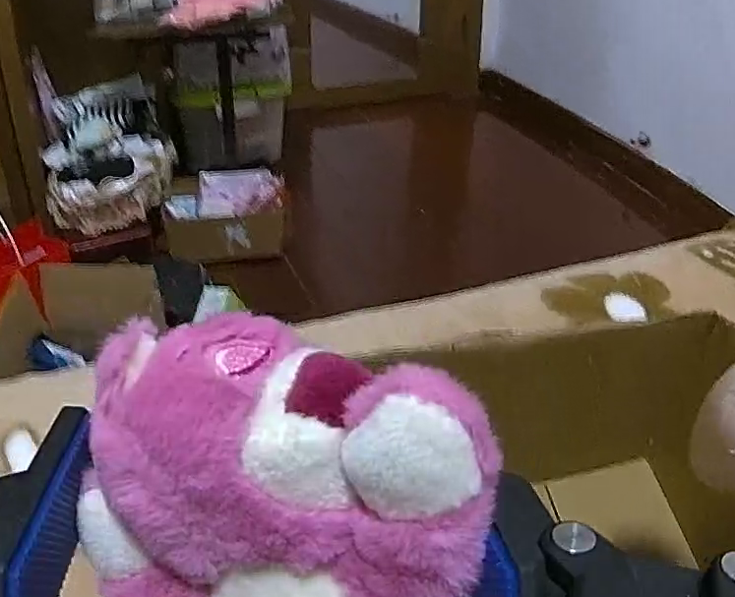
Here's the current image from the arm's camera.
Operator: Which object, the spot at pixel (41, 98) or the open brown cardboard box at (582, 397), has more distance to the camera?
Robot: The spot at pixel (41, 98).
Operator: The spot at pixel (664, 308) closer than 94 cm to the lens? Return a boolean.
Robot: True
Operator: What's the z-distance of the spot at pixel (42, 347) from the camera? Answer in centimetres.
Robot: 70.5 cm.
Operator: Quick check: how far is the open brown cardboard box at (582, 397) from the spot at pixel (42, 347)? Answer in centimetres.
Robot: 67.8 cm.
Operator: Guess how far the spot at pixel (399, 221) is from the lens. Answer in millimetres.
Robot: 1434 mm.
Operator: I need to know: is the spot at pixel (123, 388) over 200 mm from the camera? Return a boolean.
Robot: False
